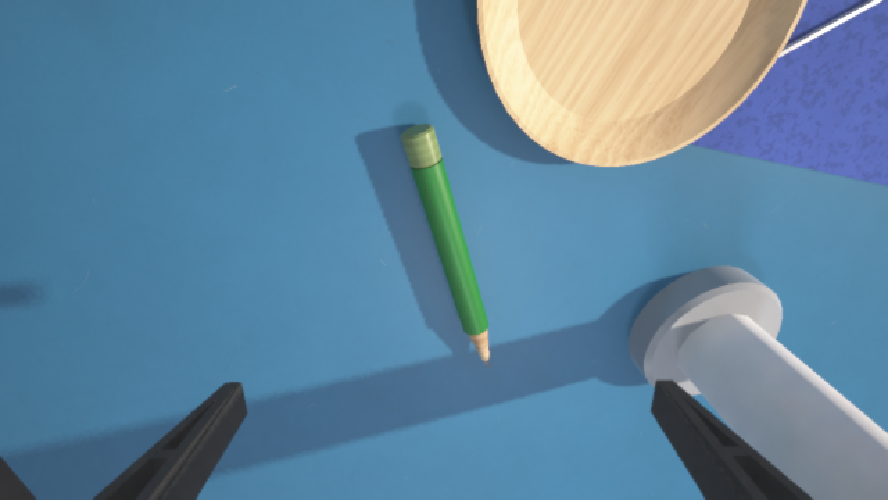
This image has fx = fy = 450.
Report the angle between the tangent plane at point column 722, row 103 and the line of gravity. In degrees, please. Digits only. 57
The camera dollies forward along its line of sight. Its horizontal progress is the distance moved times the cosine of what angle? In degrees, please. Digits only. 58
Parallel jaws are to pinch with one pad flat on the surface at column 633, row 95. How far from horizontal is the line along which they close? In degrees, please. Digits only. 90
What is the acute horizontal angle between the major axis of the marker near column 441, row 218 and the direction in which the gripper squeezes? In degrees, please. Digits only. 76
